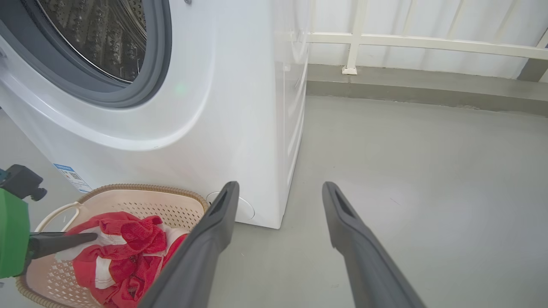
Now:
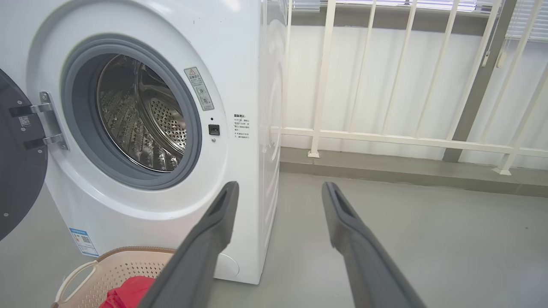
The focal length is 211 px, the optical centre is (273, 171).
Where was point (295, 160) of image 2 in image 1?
[326, 78]
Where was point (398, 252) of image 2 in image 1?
[459, 194]
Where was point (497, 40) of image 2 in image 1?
out of view
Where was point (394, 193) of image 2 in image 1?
[453, 120]
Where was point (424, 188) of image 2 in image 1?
[492, 114]
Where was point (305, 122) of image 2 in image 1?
[341, 24]
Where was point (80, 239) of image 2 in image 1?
[70, 176]
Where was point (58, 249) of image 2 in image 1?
[58, 186]
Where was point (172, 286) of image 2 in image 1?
on the gripper
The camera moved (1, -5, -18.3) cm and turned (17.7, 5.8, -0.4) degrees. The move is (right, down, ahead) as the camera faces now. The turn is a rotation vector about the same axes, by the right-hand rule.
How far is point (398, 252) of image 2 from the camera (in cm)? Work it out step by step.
In image 1: (459, 194)
Lens distortion: too large to triangulate
Depth ≈ 77.4 cm
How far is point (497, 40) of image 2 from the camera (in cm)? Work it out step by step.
In image 1: out of view, so can't triangulate
Depth ≈ 106.1 cm
